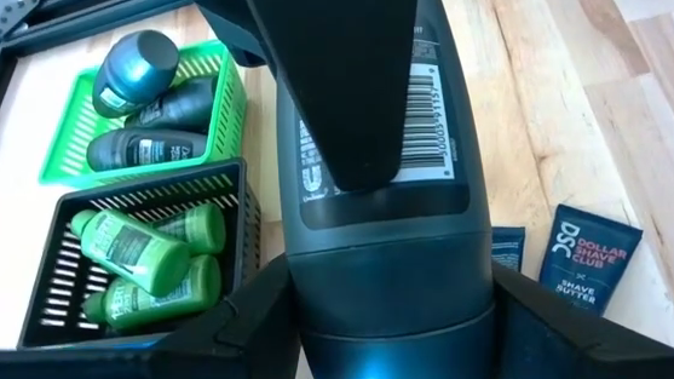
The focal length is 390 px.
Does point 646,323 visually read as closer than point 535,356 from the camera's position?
No

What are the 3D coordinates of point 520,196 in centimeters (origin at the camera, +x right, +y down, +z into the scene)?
(12.0, 0.5, 25.0)

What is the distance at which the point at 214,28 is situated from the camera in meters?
0.132

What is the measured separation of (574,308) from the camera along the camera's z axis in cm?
7.0

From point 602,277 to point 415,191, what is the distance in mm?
192

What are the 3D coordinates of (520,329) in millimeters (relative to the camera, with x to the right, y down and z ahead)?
(35, 27, 72)

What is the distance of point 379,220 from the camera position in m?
0.068

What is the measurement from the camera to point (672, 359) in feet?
0.137

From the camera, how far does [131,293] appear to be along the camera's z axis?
10.64 inches

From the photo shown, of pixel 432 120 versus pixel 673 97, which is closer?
pixel 432 120

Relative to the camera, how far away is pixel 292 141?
78mm

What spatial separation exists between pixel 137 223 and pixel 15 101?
1.090 ft

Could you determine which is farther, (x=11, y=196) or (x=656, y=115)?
(x=11, y=196)

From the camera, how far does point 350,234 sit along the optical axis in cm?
6.9

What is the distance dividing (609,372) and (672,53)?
0.308 m

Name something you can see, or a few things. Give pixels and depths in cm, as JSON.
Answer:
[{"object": "dark grey tube", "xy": [382, 222], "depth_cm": 6.8}]

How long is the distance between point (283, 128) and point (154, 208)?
0.255 metres

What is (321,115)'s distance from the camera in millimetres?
62
